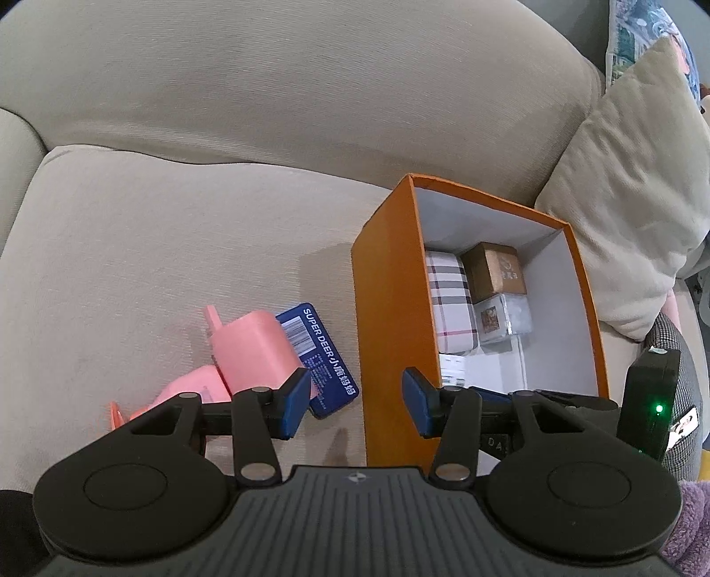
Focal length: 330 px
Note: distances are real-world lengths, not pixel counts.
Prompt: How much is the distance from the spot at pixel (372, 251) to the spot at pixel (474, 344)?
Response: That's roughly 13.2 centimeters.

Prompt: What's the length of the vector from the sofa @ (178, 222) to the spot at pixel (412, 302)?
Response: Close to 21.8 centimeters.

Prompt: Would you say the spot at pixel (189, 310) sits under 20 centimeters away from the camera?
Response: No.

